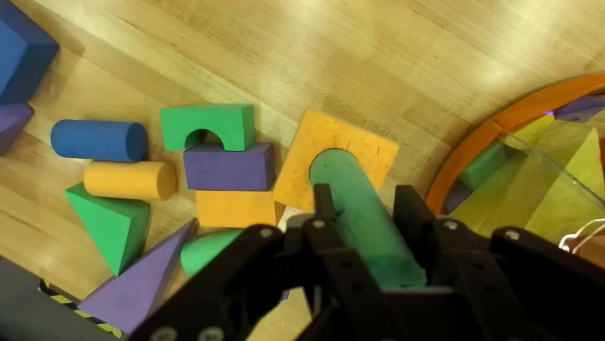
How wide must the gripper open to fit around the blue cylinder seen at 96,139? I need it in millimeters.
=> Maybe 37 mm.
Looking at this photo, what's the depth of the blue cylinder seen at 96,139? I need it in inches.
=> 13 in or so.
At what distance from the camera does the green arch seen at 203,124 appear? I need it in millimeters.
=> 299 mm or so.
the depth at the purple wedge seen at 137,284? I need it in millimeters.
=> The depth is 356 mm.
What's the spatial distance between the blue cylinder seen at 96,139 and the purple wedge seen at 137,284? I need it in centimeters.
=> roughly 15 cm
